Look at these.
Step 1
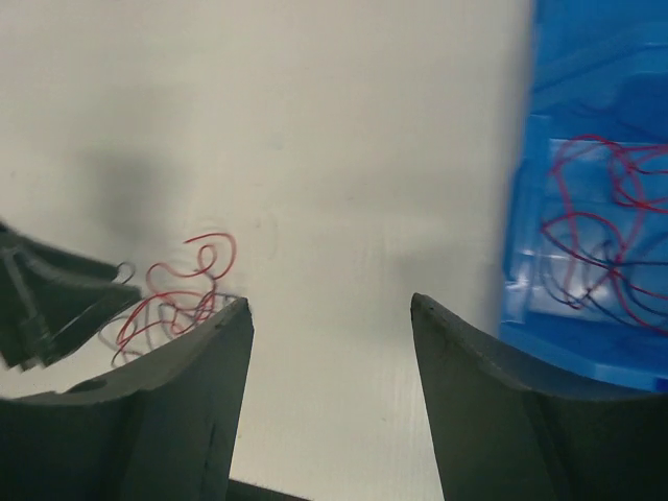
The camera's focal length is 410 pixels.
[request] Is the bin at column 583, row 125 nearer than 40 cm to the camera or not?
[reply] yep
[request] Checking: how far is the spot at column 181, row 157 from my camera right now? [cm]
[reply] approximately 37.4 cm
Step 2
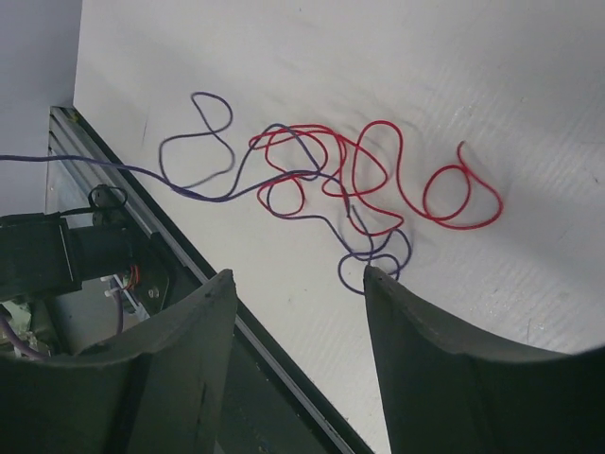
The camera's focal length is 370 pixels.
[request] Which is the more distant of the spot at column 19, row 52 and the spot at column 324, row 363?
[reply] the spot at column 19, row 52
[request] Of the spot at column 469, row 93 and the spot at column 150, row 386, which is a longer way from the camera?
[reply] the spot at column 469, row 93
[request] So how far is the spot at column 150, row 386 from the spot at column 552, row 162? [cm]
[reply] approximately 18.9 cm
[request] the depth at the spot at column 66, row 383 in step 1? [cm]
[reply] approximately 42.2 cm
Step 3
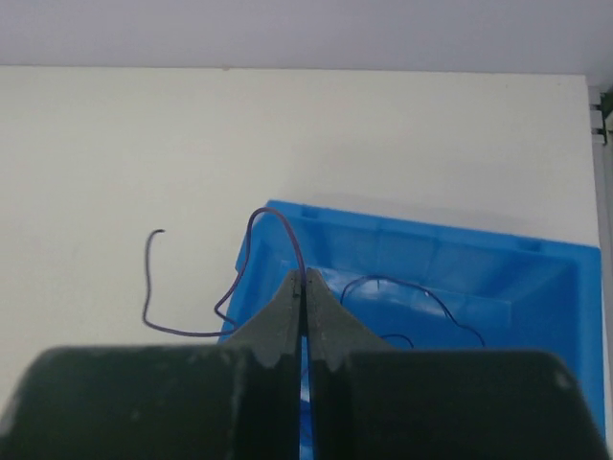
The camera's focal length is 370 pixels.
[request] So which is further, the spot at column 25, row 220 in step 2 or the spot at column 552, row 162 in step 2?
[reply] the spot at column 25, row 220 in step 2
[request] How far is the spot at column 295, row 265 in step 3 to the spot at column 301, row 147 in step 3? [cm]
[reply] approximately 13.6 cm
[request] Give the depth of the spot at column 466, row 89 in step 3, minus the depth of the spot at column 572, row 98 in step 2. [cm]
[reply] 23.2 cm
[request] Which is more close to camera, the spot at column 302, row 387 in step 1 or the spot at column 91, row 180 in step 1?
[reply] the spot at column 302, row 387 in step 1
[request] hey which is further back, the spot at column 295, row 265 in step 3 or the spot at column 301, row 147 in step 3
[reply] the spot at column 301, row 147 in step 3
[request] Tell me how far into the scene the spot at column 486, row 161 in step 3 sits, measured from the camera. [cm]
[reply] approximately 36.1 cm
